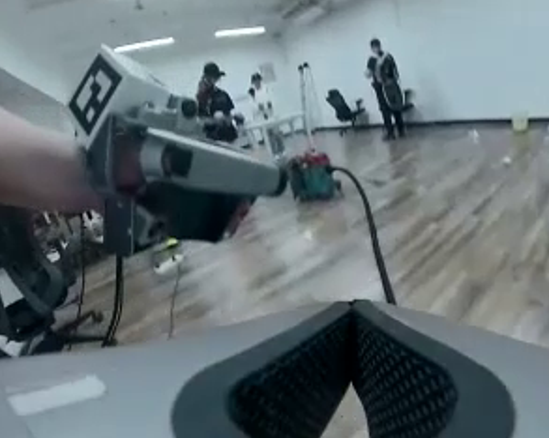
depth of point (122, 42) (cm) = 518.5
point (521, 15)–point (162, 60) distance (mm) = 6597
